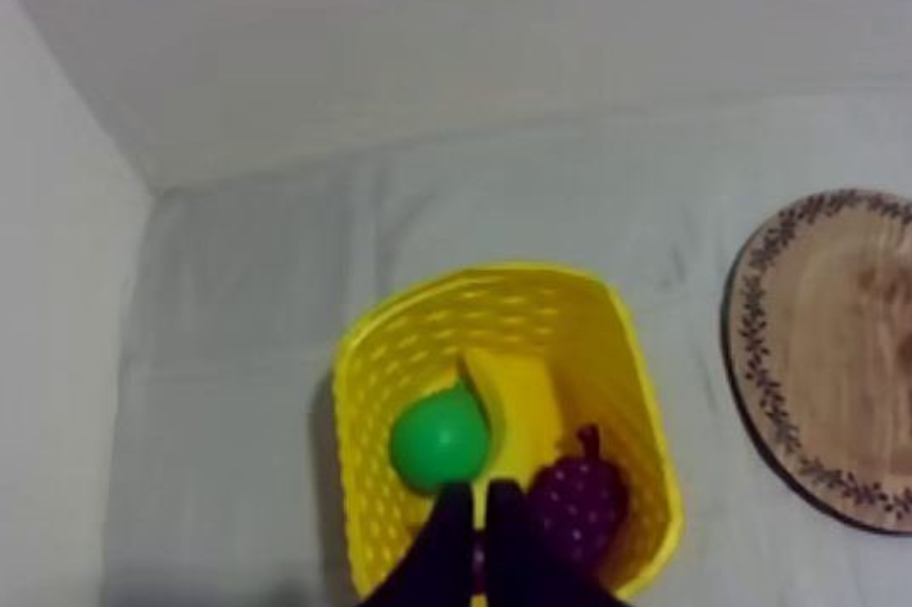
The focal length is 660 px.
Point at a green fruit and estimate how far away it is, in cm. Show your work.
Location: (441, 442)
Opposite edges: (394, 467), (486, 419)
Apparent size = √((486 − 394)² + (467 − 419)²) = 104 px
Actual size ≈ 7.1 cm
Distance = focal length × actual size ÷ apparent size = 660 × 7.1 ÷ 104 = 45.1 cm
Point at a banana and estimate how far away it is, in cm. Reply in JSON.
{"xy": [518, 410], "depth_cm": 45.5}
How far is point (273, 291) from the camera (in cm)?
58.0
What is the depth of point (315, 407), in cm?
51.9
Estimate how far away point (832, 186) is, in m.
0.552
